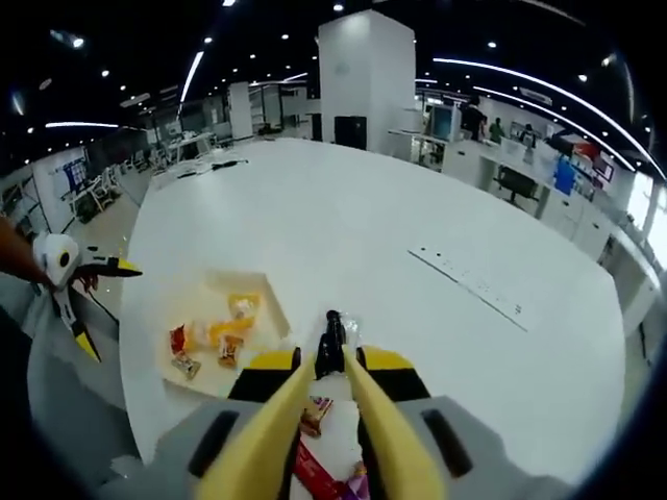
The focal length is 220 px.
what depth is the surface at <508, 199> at 83.4 inches
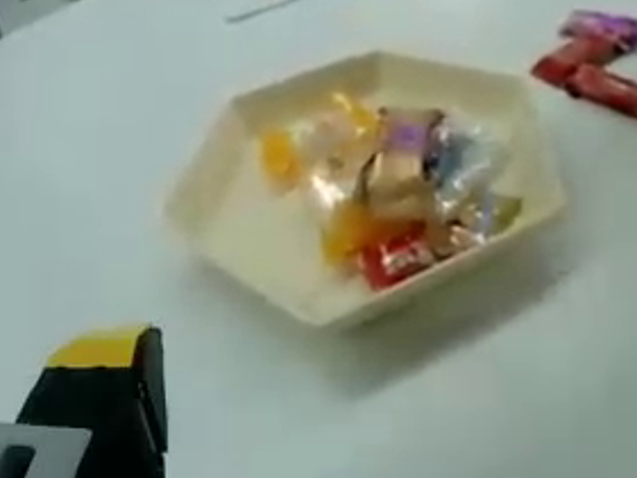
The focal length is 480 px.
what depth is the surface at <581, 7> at 15.3 inches
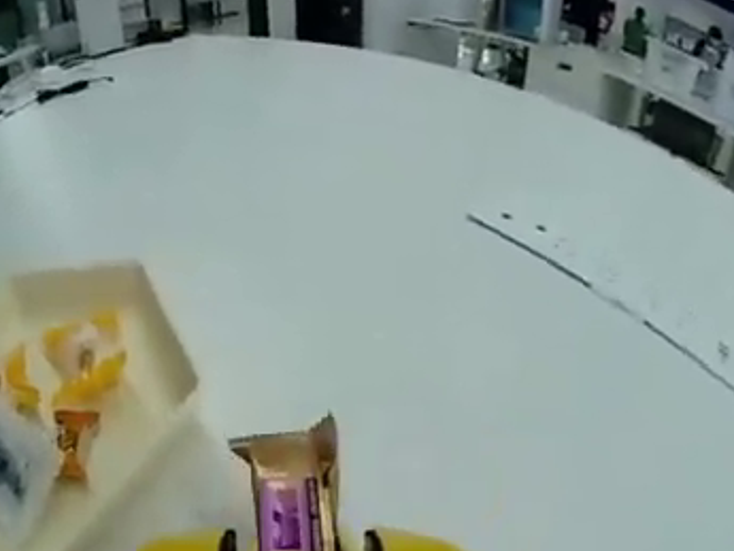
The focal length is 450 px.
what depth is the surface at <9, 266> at 12.0 inches
